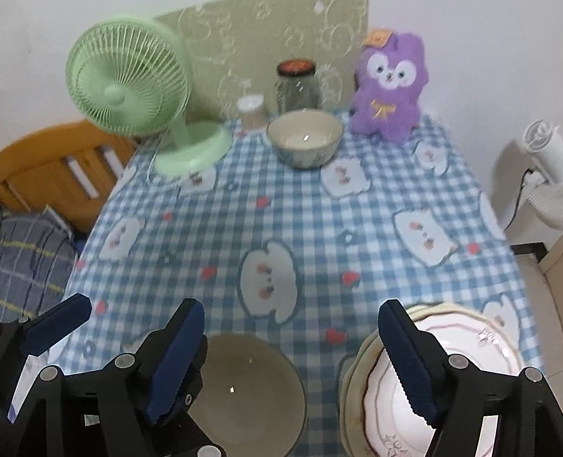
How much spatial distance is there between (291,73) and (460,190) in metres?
0.351

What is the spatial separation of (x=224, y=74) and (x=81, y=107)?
0.299 meters

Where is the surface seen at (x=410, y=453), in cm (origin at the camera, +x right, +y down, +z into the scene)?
(11.1, 19.7, 17.1)

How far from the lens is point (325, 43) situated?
466 mm

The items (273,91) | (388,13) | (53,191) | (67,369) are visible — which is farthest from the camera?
(53,191)

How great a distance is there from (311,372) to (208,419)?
0.398 ft

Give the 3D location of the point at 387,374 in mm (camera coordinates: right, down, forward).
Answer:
(97, 134, 224)

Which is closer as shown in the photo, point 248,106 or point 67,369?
point 67,369

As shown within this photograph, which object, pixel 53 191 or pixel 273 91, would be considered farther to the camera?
pixel 53 191

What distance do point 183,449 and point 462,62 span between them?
716 millimetres

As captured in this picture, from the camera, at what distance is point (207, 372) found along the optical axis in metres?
0.225

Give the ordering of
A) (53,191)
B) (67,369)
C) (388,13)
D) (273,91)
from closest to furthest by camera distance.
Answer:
(67,369), (388,13), (273,91), (53,191)

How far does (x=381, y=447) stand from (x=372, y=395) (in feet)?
0.170

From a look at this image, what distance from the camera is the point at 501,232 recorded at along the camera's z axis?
34.7cm

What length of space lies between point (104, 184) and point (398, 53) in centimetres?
83.3

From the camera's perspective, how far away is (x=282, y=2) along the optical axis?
40.3cm

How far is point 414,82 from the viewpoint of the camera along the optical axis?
0.420 metres

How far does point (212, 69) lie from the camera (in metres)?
0.515

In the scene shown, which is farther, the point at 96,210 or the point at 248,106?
the point at 96,210

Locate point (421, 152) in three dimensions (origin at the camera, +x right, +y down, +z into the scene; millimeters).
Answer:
(257, -142, 468)

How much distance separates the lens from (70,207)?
2.662ft

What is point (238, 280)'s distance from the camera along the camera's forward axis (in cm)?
35.9

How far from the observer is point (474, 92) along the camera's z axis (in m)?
0.498
